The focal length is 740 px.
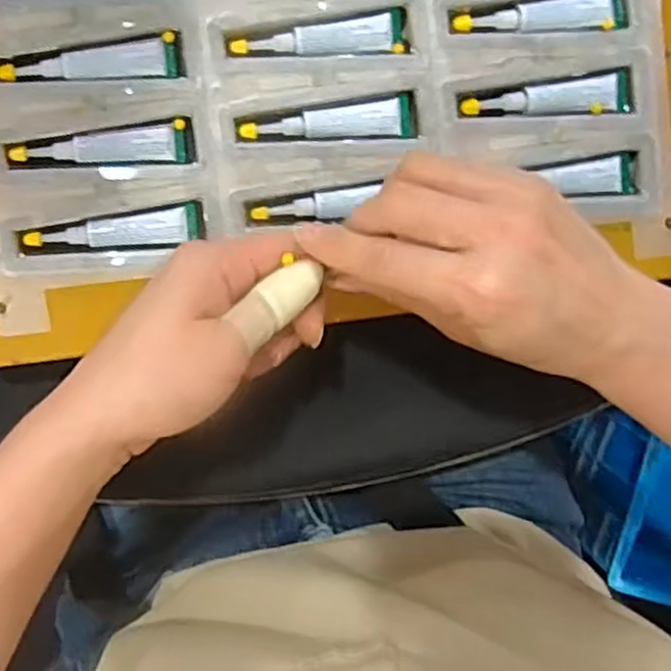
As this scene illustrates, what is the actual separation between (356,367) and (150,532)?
0.180 meters

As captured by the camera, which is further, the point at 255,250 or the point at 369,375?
the point at 369,375

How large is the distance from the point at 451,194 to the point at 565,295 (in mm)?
55

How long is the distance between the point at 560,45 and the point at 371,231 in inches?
6.69

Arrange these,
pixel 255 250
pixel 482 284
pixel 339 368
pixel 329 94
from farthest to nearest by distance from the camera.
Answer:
pixel 339 368, pixel 329 94, pixel 255 250, pixel 482 284

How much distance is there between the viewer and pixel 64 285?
35.9cm

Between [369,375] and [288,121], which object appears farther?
[369,375]

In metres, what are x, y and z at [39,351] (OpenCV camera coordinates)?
(-0.148, 0.008, 0.361)

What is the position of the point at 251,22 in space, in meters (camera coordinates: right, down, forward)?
(-0.041, -0.154, 0.351)

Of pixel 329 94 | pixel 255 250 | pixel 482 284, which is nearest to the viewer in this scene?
pixel 482 284

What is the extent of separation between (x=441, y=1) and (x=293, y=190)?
11.9cm

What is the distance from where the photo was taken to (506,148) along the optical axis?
0.376m

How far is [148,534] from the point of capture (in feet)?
1.584

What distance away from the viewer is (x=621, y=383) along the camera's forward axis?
304 millimetres

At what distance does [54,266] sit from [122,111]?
0.083 m

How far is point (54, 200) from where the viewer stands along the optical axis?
349 millimetres

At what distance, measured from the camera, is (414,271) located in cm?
27.8

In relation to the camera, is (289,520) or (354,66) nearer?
(354,66)

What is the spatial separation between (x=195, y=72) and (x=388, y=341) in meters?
0.180

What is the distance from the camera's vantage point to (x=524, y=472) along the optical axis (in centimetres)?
53.1

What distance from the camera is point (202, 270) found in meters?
0.284

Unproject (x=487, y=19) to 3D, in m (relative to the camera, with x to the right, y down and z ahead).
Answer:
(0.077, -0.160, 0.372)

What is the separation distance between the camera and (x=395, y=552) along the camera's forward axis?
38.1 centimetres
